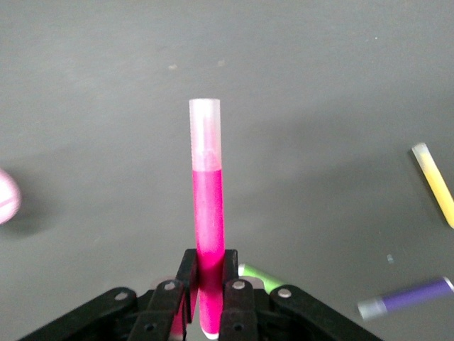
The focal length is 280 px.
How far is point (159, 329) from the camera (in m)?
0.085
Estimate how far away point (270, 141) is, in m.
0.335
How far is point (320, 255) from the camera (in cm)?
38.1
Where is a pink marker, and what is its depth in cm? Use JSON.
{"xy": [208, 214], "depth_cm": 14.1}
